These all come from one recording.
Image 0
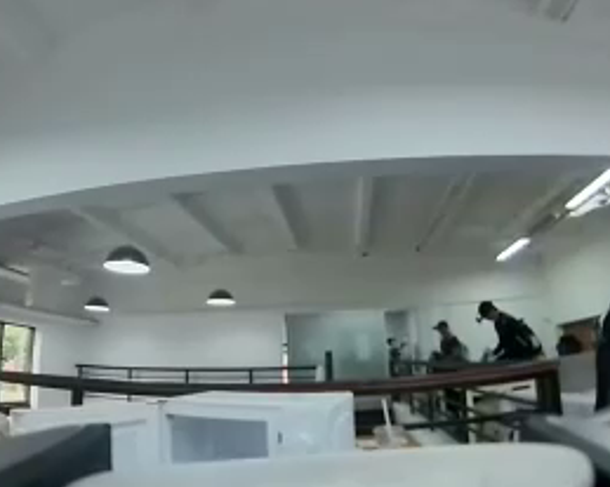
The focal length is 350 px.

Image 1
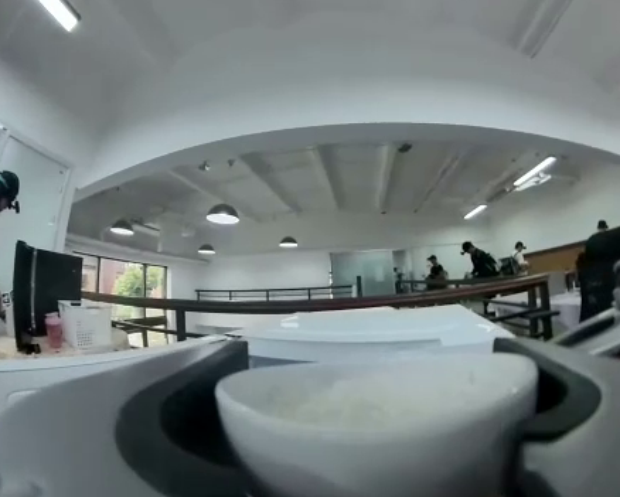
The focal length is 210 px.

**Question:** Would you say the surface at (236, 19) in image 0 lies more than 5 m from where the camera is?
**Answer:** no

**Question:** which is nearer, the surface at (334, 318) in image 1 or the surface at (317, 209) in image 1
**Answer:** Looks like the surface at (334, 318) in image 1.

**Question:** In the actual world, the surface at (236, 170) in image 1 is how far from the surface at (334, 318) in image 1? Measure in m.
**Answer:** Best guess: 4.52 m.

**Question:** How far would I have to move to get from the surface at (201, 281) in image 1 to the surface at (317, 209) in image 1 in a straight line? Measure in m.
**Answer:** About 3.72 m.

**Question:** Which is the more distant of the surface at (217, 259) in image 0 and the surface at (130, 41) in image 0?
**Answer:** I think the surface at (217, 259) in image 0.

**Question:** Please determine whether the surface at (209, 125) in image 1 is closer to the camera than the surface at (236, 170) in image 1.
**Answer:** yes

